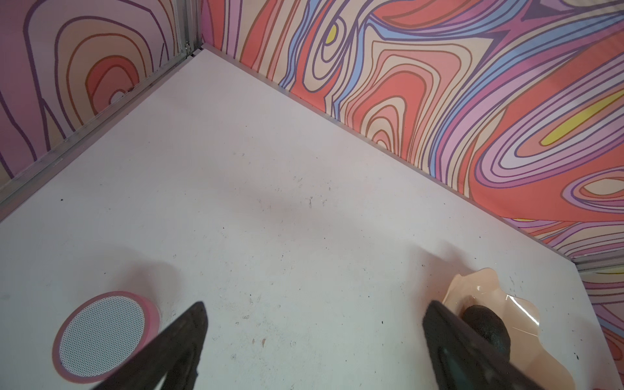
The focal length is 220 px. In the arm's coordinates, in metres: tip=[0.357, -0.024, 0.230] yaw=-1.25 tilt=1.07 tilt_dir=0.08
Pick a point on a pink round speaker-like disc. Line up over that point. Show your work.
Pink round speaker-like disc: pixel (113, 324)
Where the gripper would land: (241, 331)
Gap right in the picture ≈ -0.114 m
Gap up in the picture ≈ 0.004 m
Picture right, in the arm's axes = (cos(yaw), sin(yaw)) = (cos(-1.25), sin(-1.25)) = (0.315, -0.949)
Picture up, in the arm's axes = (-sin(yaw), cos(yaw)) = (0.949, 0.315)
Move = gap right × picture right + gap up × picture up = -0.114 × (0.315, -0.949) + 0.004 × (0.949, 0.315) = (-0.032, 0.109) m
New position = tip + move = (0.357, -0.024) + (-0.032, 0.109) = (0.325, 0.085) m
Length of the move = √((-0.032)² + 0.109²) = 0.114 m
Lined up before the move (within 0.02 m)? 0.114 ≥ 0.02, so no
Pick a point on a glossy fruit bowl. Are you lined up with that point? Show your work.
Glossy fruit bowl: pixel (475, 289)
Where the gripper would land: (241, 331)
Gap right in the picture ≈ 0.387 m
Gap up in the picture ≈ 0.058 m
Picture right, in the arm's axes = (cos(yaw), sin(yaw)) = (cos(-1.25), sin(-1.25)) = (0.315, -0.949)
Picture up, in the arm's axes = (-sin(yaw), cos(yaw)) = (0.949, 0.315)
Move = gap right × picture right + gap up × picture up = 0.387 × (0.315, -0.949) + 0.058 × (0.949, 0.315) = (0.177, -0.349) m
New position = tip + move = (0.357, -0.024) + (0.177, -0.349) = (0.534, -0.373) m
Length of the move = √(0.177² + (-0.349)²) = 0.391 m
Lined up (within 0.02 m)? 0.391 ≥ 0.02, so no
